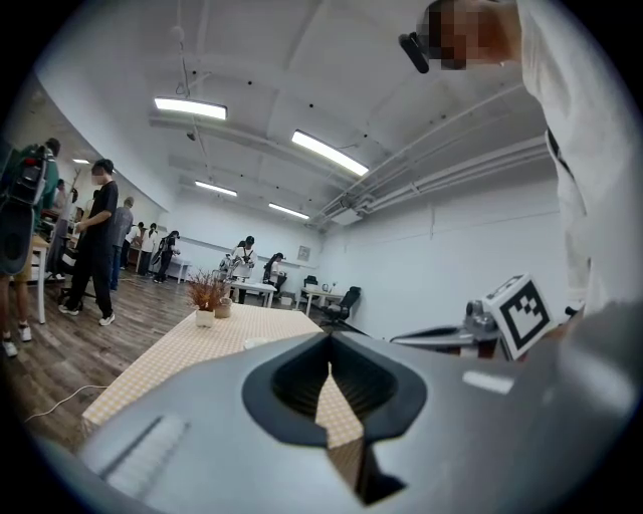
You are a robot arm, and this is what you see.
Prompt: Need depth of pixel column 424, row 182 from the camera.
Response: roughly 190 centimetres

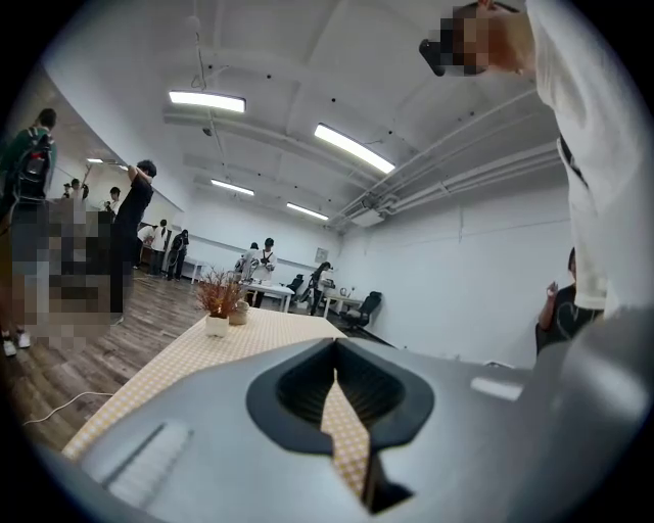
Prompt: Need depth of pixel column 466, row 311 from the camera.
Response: roughly 167 centimetres

